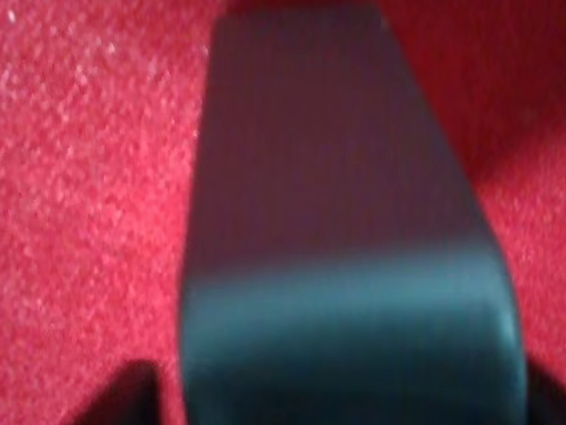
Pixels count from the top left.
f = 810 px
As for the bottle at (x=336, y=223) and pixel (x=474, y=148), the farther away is pixel (x=474, y=148).
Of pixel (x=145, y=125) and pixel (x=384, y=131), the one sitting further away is pixel (x=145, y=125).
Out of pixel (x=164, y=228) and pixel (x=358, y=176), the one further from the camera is pixel (x=164, y=228).
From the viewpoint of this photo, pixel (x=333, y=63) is 13 centimeters away.
